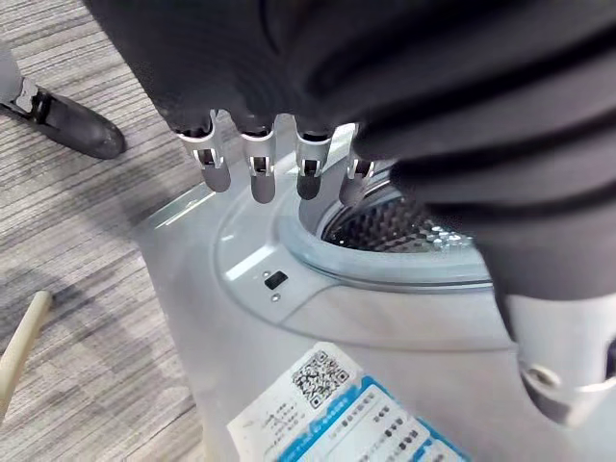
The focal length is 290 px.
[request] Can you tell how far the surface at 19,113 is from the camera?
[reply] 377 millimetres
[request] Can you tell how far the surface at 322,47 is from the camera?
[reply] 48 millimetres
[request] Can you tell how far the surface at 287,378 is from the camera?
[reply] 128 millimetres
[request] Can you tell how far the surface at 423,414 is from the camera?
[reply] 96 millimetres
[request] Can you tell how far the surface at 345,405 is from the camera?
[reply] 107 millimetres
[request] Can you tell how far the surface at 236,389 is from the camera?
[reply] 137 millimetres
